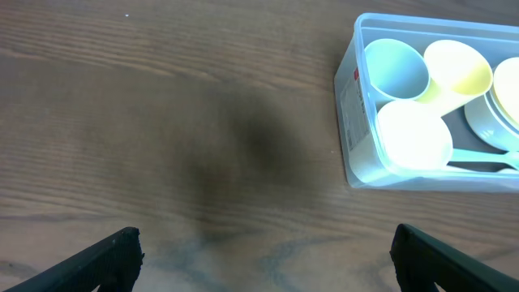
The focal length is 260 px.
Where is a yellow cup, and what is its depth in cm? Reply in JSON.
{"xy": [460, 70], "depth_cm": 30.0}
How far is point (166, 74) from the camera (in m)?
0.34
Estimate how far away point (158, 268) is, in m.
0.26
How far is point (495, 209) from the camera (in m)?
0.32
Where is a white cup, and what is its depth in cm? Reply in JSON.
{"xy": [413, 133], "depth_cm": 24.3}
